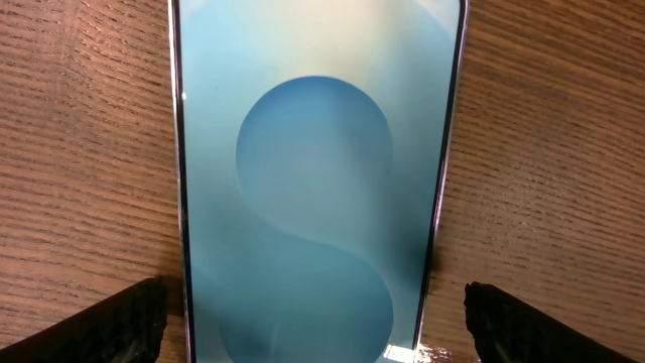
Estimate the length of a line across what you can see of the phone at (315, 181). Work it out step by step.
Physical span ≈ 7.6 cm
Edge pixels: (178, 181), (442, 181)
Apparent span = 442 - 178 = 264 px
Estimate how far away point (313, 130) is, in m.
0.086
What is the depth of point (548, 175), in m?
0.102
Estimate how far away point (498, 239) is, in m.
0.106
